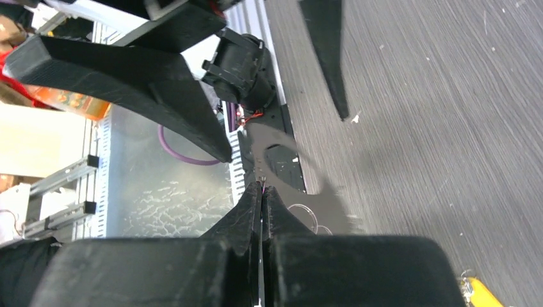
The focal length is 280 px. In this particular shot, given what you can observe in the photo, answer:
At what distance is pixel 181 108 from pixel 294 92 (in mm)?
343

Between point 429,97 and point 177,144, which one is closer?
point 429,97

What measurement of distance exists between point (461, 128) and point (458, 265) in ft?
0.544

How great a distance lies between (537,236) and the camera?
289 millimetres

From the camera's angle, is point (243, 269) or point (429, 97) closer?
point (243, 269)

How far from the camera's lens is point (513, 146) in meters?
0.318

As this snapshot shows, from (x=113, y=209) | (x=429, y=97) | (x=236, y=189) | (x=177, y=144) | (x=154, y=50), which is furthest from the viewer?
(x=113, y=209)

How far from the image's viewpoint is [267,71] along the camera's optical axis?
508mm

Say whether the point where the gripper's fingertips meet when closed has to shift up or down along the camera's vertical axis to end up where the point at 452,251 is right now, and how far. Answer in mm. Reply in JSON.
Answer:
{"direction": "down", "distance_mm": 92}

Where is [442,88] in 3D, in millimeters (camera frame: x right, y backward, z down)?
(234, -368, -92)

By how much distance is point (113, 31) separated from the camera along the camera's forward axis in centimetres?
82.0

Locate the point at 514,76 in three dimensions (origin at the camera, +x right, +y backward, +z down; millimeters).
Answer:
(301, -335, -99)

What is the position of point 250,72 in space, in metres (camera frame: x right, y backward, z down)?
(-0.024, -0.388, -0.118)

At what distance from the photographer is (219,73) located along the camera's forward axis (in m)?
0.364

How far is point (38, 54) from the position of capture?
0.317ft

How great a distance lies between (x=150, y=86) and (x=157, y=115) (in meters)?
0.016

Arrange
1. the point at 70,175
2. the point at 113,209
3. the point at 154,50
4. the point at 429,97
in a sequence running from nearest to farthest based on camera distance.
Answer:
the point at 154,50 → the point at 429,97 → the point at 113,209 → the point at 70,175

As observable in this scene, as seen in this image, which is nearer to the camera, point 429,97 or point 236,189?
point 429,97

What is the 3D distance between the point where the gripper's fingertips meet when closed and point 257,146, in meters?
0.329

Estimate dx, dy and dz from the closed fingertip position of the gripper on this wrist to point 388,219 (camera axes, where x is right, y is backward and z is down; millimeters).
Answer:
(159, -208, 63)

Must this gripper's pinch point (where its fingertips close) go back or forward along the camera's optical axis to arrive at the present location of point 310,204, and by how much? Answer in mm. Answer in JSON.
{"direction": "forward", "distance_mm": 261}

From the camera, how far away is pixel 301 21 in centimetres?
50.8

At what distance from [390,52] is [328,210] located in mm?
254

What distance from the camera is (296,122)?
45.7 centimetres

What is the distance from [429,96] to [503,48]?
101mm

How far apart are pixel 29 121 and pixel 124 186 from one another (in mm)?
1243

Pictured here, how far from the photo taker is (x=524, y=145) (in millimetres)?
313
